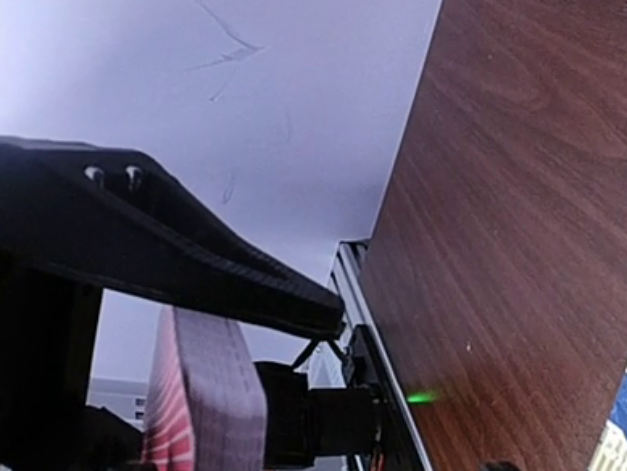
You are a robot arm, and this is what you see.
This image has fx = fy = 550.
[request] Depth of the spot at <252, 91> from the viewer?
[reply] 506 mm
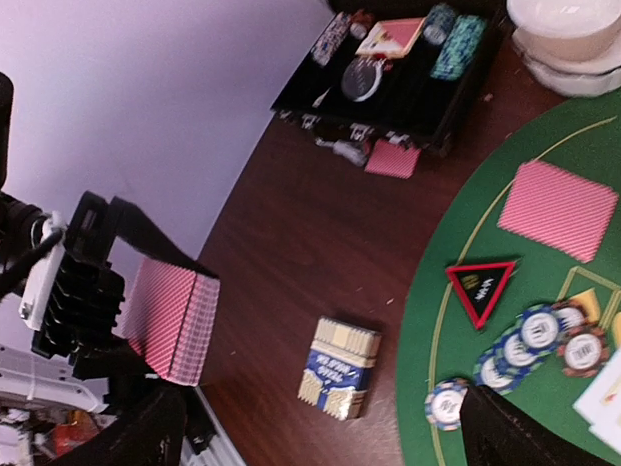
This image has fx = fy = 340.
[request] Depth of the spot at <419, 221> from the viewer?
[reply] 323 mm
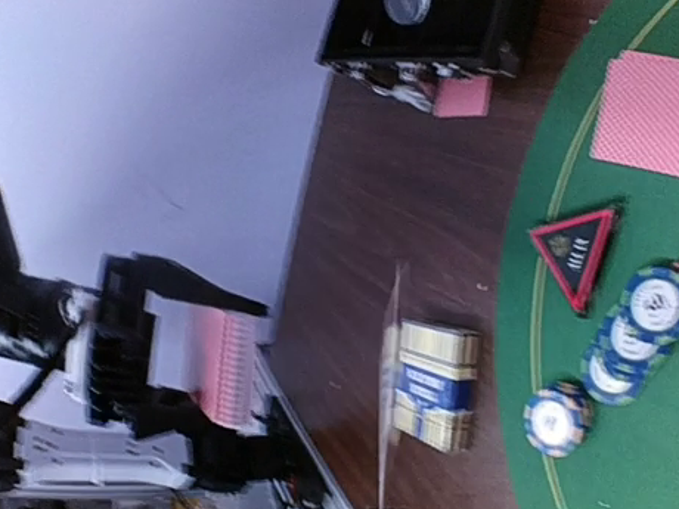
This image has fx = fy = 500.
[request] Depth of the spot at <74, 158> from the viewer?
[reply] 589 mm
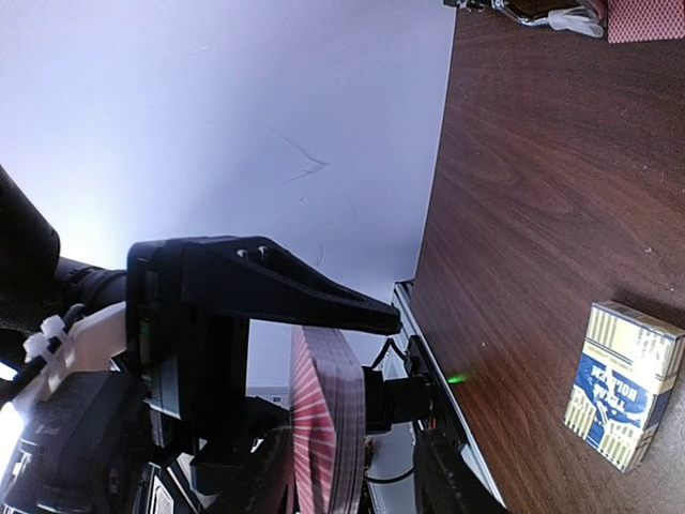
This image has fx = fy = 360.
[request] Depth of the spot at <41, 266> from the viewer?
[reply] 124 mm
